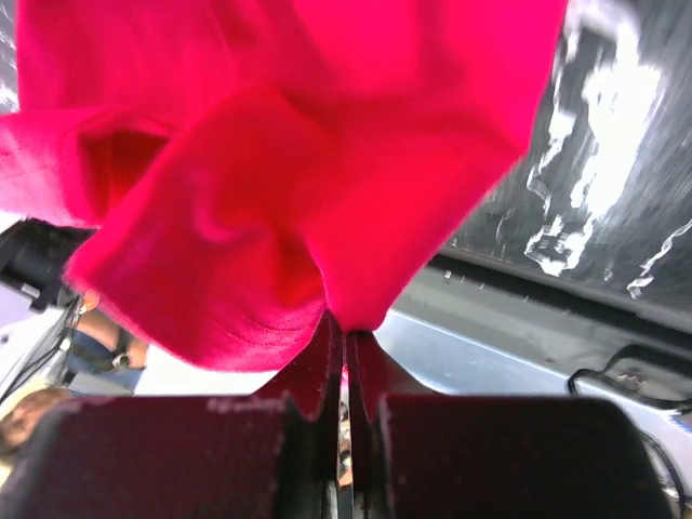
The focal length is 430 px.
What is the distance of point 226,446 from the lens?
1.23 inches

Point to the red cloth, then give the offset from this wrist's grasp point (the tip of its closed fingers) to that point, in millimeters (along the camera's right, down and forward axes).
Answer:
(270, 183), offset (-25, -46, -9)

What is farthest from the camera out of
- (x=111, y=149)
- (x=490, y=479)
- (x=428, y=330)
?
(x=428, y=330)

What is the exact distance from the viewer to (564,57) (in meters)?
0.111

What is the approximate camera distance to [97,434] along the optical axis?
32 millimetres

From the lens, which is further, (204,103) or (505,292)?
(505,292)

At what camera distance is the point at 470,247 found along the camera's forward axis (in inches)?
9.07

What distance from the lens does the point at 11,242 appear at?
16.58 inches

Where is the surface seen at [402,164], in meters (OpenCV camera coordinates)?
(0.017, -0.032, 0.136)

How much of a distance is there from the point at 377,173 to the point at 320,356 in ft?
0.218

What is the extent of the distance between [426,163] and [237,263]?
0.069 meters

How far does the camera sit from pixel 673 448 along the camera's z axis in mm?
375

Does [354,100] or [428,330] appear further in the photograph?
[428,330]

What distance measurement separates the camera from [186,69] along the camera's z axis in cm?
15.0

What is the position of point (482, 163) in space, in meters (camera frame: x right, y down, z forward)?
(0.041, -0.031, 0.132)

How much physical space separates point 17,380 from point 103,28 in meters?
0.786

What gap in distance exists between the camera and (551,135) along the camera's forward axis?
0.136 m

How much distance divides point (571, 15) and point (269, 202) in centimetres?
9.8
